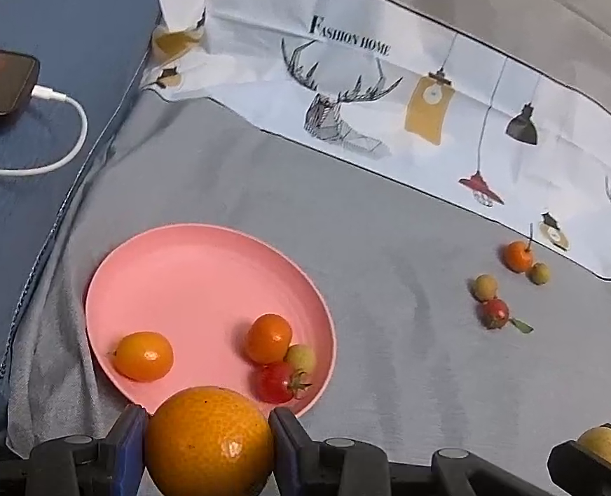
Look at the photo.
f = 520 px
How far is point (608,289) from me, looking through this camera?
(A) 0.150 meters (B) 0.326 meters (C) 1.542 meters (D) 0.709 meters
D
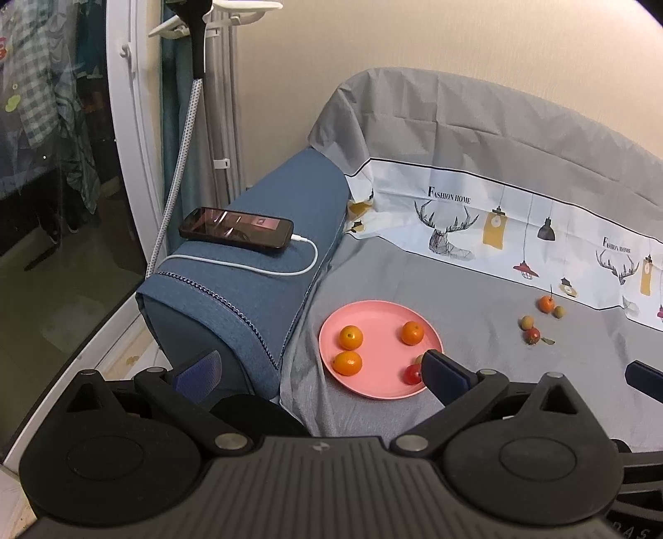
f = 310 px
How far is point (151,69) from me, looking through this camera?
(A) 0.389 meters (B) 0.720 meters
B
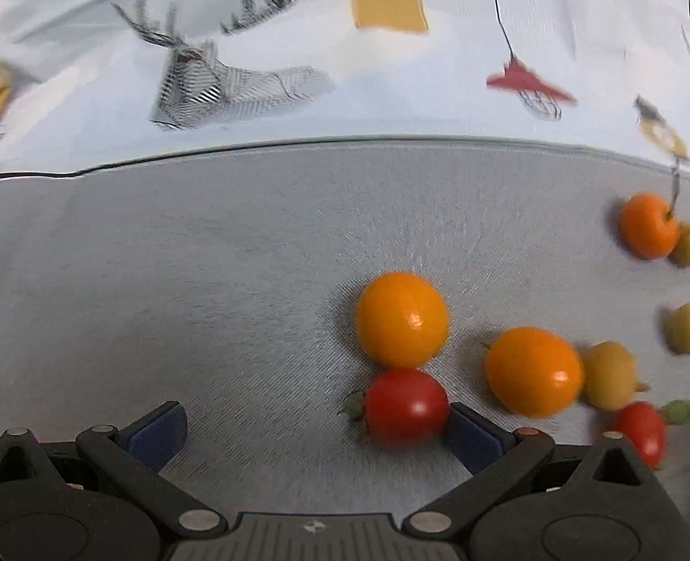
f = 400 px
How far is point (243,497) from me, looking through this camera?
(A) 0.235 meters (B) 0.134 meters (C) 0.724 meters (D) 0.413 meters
B
